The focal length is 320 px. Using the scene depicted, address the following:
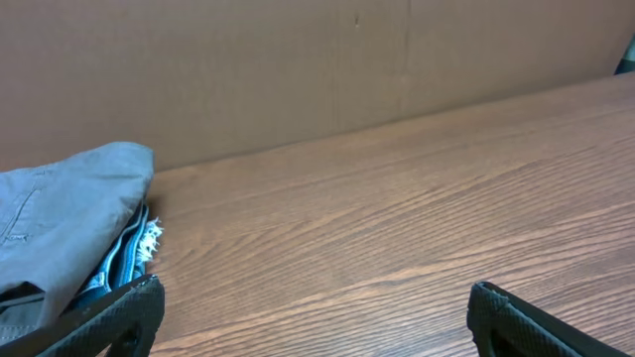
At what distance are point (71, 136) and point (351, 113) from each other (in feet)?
1.60

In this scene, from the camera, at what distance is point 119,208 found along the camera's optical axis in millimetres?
336

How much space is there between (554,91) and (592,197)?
0.45 m

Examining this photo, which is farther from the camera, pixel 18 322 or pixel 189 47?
pixel 189 47

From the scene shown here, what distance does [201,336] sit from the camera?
282 mm

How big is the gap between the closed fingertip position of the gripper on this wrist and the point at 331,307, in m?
0.21

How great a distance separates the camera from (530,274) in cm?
29.9

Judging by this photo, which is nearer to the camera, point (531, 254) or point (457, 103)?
point (531, 254)

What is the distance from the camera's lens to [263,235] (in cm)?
39.6

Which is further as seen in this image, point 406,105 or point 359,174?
point 406,105

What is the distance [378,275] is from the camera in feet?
1.05

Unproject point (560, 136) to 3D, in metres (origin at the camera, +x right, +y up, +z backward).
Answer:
(0.400, 0.071, -0.530)

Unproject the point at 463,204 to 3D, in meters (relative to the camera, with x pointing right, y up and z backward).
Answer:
(0.181, -0.032, -0.401)

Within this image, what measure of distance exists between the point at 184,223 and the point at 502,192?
1.392 feet

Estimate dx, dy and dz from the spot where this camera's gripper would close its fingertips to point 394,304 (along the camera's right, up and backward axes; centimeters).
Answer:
(6.9, -7.9, -19.3)

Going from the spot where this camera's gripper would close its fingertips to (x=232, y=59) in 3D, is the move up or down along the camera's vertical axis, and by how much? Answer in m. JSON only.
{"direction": "up", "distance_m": 0.230}

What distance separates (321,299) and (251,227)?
0.15 m

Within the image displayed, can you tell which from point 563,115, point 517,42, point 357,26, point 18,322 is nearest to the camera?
point 18,322

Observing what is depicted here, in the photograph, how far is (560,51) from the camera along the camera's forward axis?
0.71 meters

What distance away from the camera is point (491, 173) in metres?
0.46

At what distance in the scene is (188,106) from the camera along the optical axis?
21.55 inches

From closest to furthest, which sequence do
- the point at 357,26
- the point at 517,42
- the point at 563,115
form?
1. the point at 357,26
2. the point at 563,115
3. the point at 517,42

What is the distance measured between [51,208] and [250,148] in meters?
0.32

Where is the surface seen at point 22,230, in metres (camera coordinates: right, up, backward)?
(-0.327, -0.056, -0.351)

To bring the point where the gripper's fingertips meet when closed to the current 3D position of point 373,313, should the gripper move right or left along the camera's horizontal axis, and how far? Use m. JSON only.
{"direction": "right", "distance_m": 0.049}

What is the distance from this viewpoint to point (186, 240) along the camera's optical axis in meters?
0.40

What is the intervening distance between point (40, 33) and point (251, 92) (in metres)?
0.30
